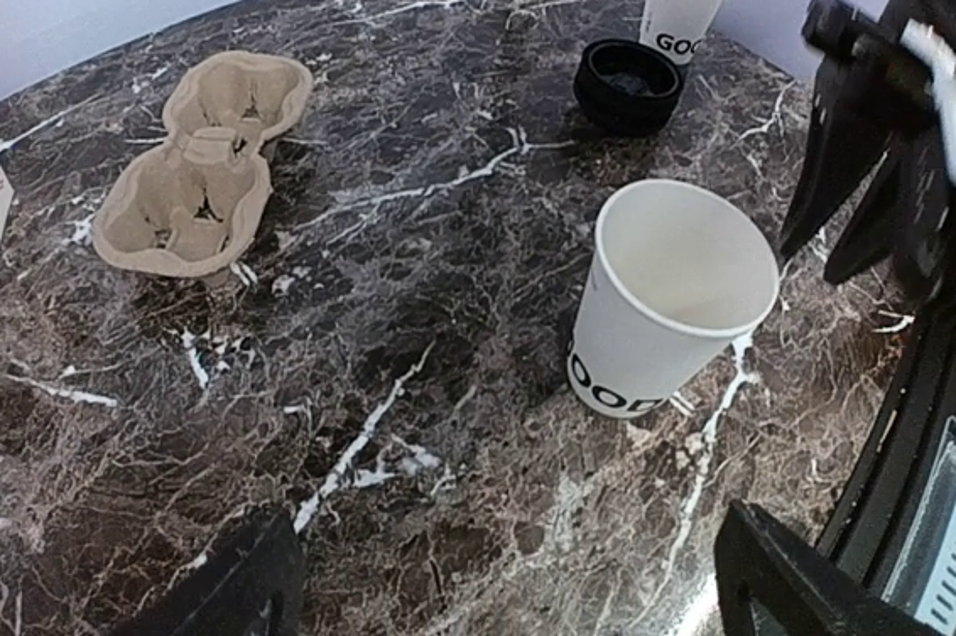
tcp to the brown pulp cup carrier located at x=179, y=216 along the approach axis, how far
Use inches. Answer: 10.2
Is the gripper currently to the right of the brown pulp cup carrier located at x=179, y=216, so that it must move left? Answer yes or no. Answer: Yes.
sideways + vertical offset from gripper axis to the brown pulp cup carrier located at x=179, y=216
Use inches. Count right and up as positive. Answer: [-8.5, -1.5]
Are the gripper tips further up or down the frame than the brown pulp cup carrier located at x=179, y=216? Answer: Down.
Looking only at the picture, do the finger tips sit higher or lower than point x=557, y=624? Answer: Higher.
